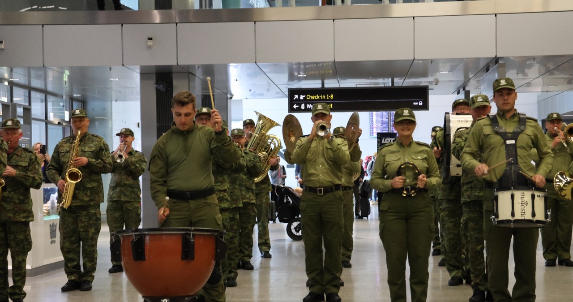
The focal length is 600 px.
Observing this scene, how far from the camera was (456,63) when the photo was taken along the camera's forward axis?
9.42 meters

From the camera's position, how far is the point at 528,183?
4754 millimetres

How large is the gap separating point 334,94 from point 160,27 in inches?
121

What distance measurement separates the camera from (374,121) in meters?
24.7

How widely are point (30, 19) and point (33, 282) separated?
4044 mm

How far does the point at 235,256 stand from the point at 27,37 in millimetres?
4913

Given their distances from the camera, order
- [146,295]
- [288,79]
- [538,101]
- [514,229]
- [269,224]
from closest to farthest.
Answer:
1. [146,295]
2. [514,229]
3. [288,79]
4. [269,224]
5. [538,101]

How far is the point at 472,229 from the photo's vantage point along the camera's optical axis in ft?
19.6

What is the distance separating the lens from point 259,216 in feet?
31.8

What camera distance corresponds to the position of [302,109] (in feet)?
33.7

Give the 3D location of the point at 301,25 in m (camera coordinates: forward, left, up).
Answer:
(9.09, -0.22, 1.89)

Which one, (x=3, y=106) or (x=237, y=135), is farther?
(x=3, y=106)

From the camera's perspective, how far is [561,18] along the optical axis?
873 cm

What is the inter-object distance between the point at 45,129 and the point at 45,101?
741mm

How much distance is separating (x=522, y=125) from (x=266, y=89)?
24.3 ft

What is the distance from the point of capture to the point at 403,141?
5.23 m

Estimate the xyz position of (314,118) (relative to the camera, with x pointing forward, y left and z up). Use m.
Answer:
(6.29, -0.29, 0.34)

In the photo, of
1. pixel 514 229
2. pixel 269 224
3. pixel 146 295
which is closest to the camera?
pixel 146 295

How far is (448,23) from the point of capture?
8938 millimetres

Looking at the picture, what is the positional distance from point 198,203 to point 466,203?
9.26 ft

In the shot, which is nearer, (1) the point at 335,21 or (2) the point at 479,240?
(2) the point at 479,240

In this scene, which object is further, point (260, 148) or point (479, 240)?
point (260, 148)

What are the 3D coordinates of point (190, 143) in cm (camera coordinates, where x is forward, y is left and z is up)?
(486, 77, 6)
